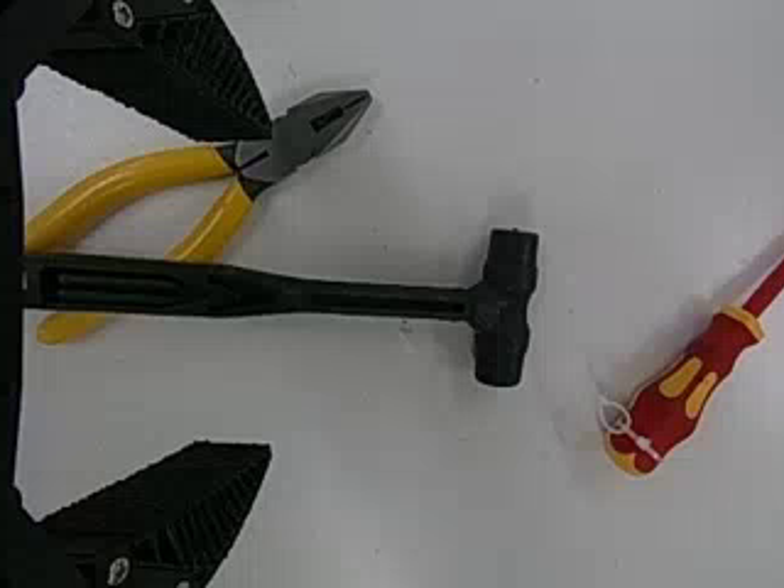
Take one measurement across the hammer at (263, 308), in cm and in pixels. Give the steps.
True span ≈ 18.0 cm
Opposite edges: (52, 308), (525, 308)
Apparent span = 525 − 52 = 473 px
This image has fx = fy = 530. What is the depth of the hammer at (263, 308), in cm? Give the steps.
Distance from the camera = focal length × true span / apparent span = 530 × 18.0 / 473 = 20.2 cm
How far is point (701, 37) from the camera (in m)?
0.25
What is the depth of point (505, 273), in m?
0.23
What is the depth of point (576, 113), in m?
0.25
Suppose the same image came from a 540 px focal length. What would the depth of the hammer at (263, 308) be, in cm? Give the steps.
Distance from the camera = focal length × true span / apparent span = 540 × 18.0 / 473 = 20.5 cm
